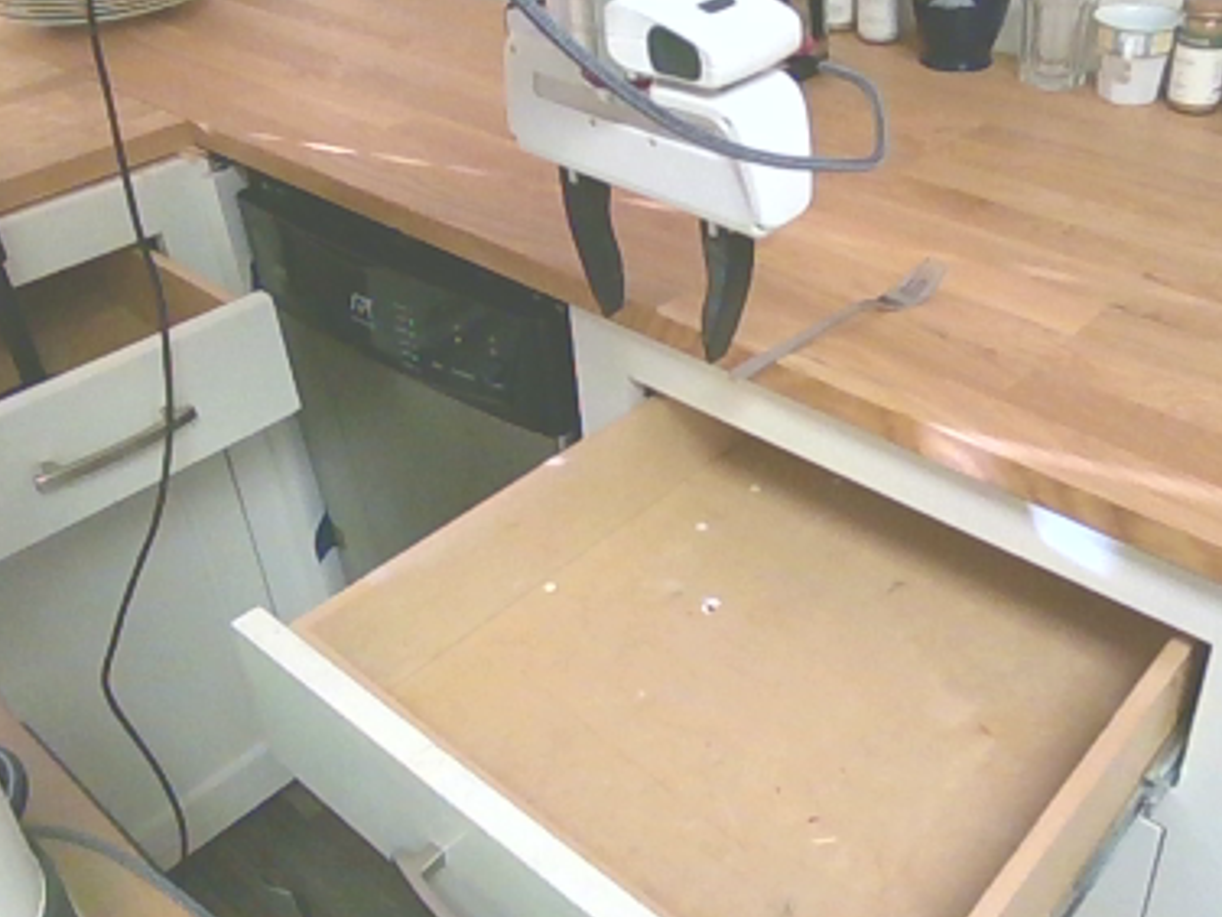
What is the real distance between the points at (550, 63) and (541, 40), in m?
0.013
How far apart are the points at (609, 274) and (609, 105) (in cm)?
11.8
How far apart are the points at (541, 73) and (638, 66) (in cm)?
10.6
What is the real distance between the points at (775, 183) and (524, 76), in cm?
17.7
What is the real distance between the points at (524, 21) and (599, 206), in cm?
11.0
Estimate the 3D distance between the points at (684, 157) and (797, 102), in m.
0.067
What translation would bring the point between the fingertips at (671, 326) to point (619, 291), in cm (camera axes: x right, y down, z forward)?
-3.2, -2.2, 1.5
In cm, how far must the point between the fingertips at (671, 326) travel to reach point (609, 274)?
4.8
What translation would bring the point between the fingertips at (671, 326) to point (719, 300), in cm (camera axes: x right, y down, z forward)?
3.0, -1.2, -5.9
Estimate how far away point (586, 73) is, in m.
0.652
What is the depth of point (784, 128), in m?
0.616
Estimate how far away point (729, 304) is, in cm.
70.0
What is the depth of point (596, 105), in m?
0.680
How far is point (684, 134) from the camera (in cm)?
64.3
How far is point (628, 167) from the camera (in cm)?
68.1
